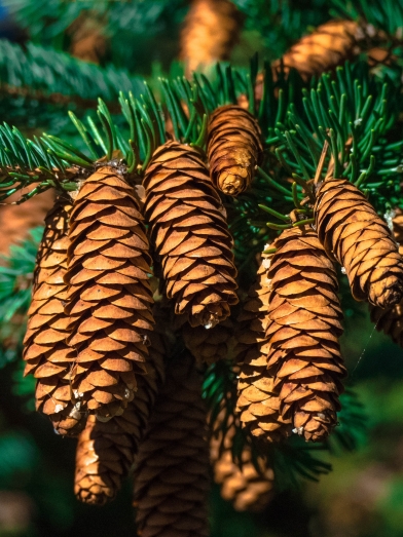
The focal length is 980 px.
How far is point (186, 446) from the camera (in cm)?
38.7
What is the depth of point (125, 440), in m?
0.361
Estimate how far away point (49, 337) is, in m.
0.336
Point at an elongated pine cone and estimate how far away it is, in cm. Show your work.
Pixel: (108, 293)
Opposite edges: (106, 165), (108, 418)
Size in the image = √((108 - 106)² + (418 - 165)²) = 253 px
Real size ≈ 8.3 cm
Depth = focal length × real size / size in the image = 980 × 8.3 / 253 = 32.2 cm
